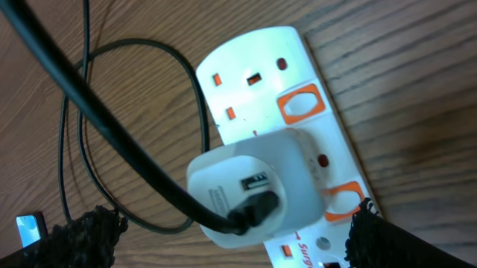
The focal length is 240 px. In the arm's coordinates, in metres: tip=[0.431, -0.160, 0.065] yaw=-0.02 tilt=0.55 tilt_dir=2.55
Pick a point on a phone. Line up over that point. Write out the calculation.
Phone: pixel (30, 222)
Where the gripper would land: (251, 206)
Error right in the image ≈ -0.372 m
Error up in the image ≈ -0.131 m
Image right, in the arm's axes = (cos(yaw), sin(yaw)) = (cos(-0.02), sin(-0.02)) = (1.000, -0.020)
Image up, in the arm's axes = (-sin(yaw), cos(yaw)) = (0.020, 1.000)
Move = error right × image right + error up × image up = -0.372 × (1.000, -0.020) + (-0.131) × (0.020, 1.000) = (-0.375, -0.124) m
Target = tip + move = (0.431, -0.160) + (-0.375, -0.124) = (0.056, -0.284) m
Distance to move = √((-0.375)² + (-0.124)²) = 0.395 m
Lined up before the move (within 0.02 m)? 0.395 ≥ 0.02, so no
